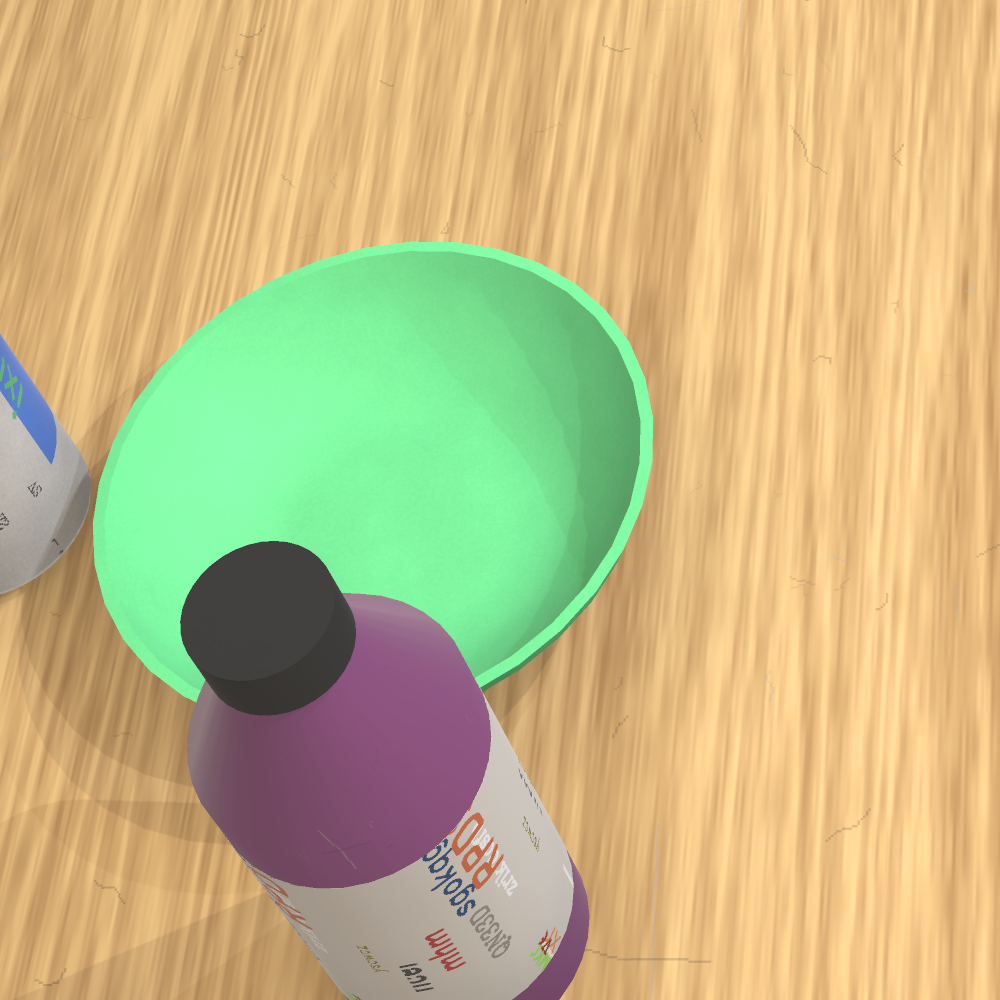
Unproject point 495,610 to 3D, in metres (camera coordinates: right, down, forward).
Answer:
(-0.001, 0.026, 0.668)

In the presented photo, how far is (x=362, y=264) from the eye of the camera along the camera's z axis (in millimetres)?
706

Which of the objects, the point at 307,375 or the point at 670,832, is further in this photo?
the point at 307,375

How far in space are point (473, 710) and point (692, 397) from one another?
0.171 metres

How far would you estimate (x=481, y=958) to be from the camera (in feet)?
1.905

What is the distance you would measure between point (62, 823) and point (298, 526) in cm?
9.3

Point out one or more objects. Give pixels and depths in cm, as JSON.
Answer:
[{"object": "bowl", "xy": [387, 450], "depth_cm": 70.4}]

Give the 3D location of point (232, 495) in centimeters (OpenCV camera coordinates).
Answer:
(-6.7, -0.1, 70.3)

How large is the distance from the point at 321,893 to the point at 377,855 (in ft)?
0.059

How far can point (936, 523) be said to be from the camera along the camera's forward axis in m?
0.654

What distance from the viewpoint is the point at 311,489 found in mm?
703

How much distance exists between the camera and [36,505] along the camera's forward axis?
69.7 cm

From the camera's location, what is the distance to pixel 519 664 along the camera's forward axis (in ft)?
2.053

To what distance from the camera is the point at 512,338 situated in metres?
0.698

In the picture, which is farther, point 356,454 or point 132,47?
point 132,47

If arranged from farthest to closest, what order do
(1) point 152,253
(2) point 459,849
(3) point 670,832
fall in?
(1) point 152,253 → (3) point 670,832 → (2) point 459,849

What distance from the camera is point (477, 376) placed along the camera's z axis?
2.309ft
